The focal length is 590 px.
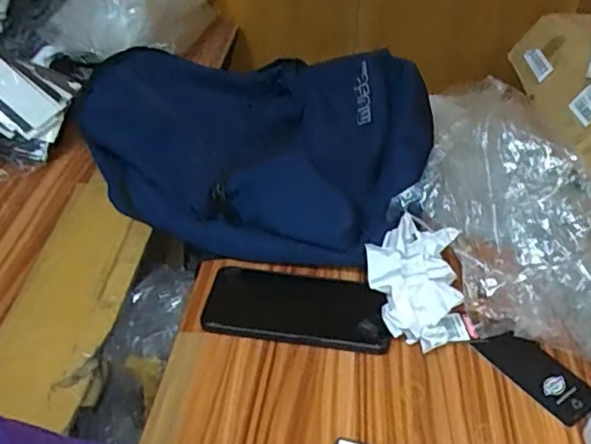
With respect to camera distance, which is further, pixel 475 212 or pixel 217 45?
pixel 217 45

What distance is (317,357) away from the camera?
51.1 cm

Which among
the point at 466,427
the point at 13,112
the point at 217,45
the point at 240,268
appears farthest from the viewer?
the point at 217,45

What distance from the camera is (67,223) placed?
63.7 cm

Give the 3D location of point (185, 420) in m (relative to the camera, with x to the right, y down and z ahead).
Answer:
(-0.088, 0.159, 0.470)

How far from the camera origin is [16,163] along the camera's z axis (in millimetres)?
712

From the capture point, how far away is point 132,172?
2.206ft

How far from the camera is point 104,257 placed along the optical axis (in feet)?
1.96

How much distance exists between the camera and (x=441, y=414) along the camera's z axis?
1.543 ft

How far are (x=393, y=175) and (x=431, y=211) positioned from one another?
11.6cm

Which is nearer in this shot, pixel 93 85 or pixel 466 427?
pixel 466 427

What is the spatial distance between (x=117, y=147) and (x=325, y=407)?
416mm

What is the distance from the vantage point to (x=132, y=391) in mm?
576

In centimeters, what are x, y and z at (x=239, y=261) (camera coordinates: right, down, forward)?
(-5.7, 4.0, 59.9)

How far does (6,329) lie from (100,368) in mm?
100

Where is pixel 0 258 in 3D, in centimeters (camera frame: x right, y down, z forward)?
(-30.6, 3.8, 61.1)

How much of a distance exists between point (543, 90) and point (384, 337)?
1.244 ft

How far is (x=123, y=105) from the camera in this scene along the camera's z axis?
28.99 inches

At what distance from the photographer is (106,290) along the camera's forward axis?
0.56 meters

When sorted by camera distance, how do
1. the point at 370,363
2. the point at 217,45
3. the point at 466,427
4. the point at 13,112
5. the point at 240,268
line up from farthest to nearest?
1. the point at 217,45
2. the point at 13,112
3. the point at 240,268
4. the point at 370,363
5. the point at 466,427

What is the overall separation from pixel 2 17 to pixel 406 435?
742mm

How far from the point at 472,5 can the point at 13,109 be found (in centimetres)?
87.2
